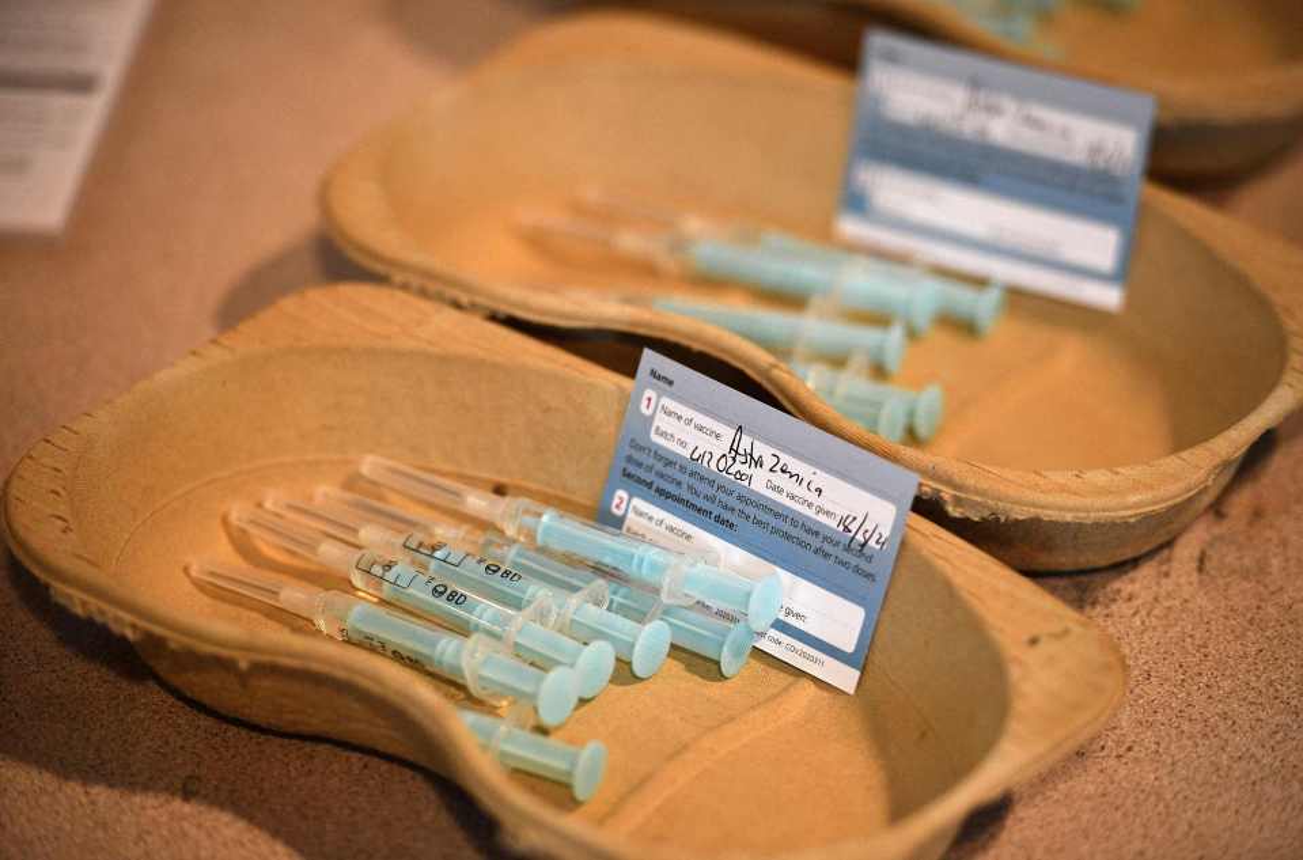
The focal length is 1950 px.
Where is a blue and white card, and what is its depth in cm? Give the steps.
Position in the image: (764, 507)
Endpoints: (631, 398), (881, 605)
Size in the image = sqrt((881 - 631)^2 + (605 - 398)^2) = 325 px
Actual size: about 8.5 cm
Distance from the camera = focal length * actual size / size in the image = 1950 * 8.5 / 325 = 51.0 cm
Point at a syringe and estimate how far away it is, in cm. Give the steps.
Position in the image: (579, 580)
Endpoints: (322, 487), (746, 658)
Size in the image = sqrt((746 - 322)^2 + (658 - 487)^2) = 457 px
Actual size: about 12.3 cm
Distance from the camera = focal length * actual size / size in the image = 1950 * 12.3 / 457 = 52.5 cm
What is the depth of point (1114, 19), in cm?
74.7
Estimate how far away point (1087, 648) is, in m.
0.471
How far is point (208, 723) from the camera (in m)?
0.527
